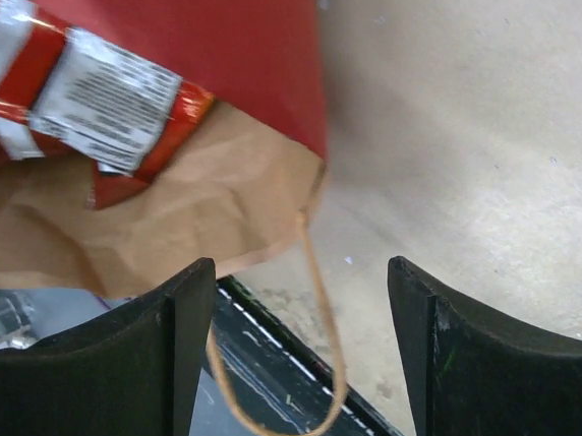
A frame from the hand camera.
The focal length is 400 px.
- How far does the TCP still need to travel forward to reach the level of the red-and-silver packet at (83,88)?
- Approx. 9.2cm.
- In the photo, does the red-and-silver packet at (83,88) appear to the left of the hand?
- Yes.
